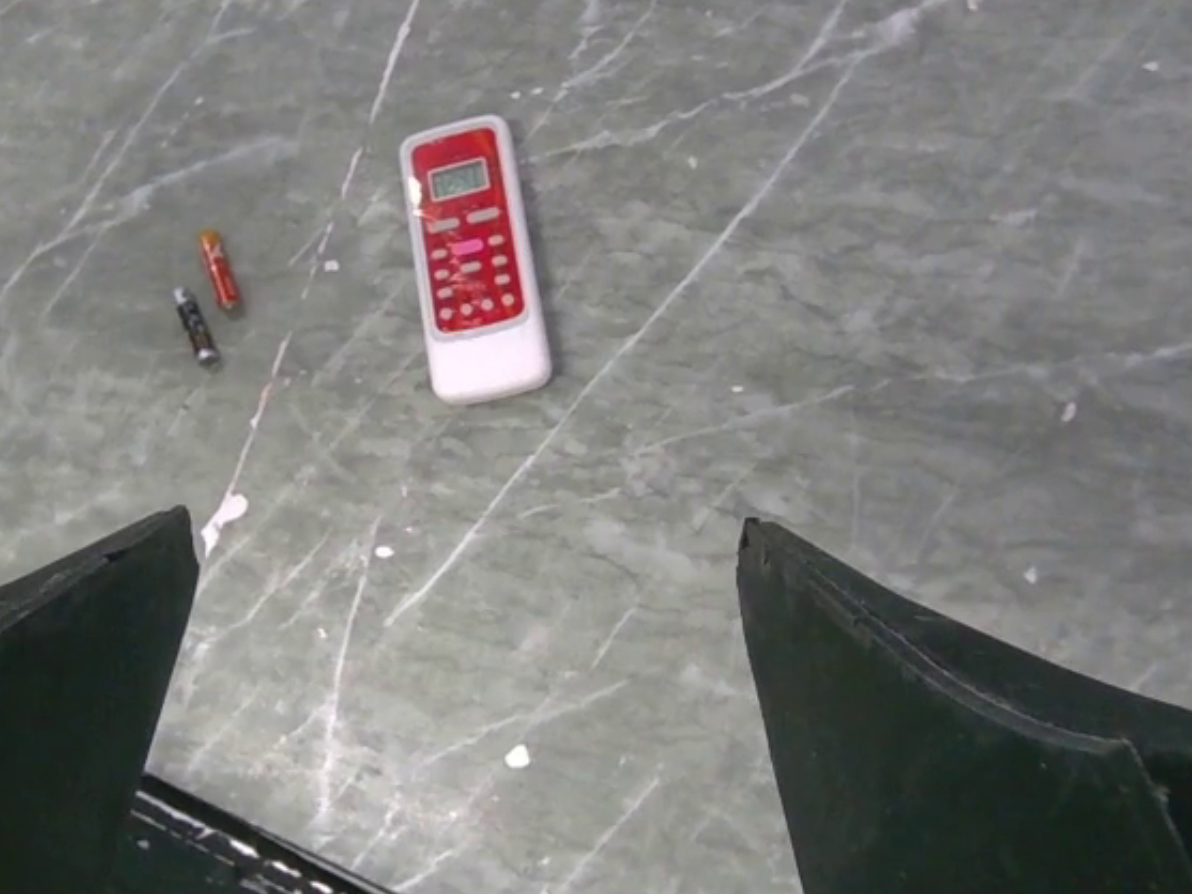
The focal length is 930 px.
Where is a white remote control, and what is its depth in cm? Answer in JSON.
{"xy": [456, 159], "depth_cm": 43.3}
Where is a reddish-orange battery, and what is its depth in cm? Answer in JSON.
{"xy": [217, 266], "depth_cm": 46.2}
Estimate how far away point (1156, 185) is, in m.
0.38
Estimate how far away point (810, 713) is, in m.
0.11
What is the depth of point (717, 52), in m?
0.43
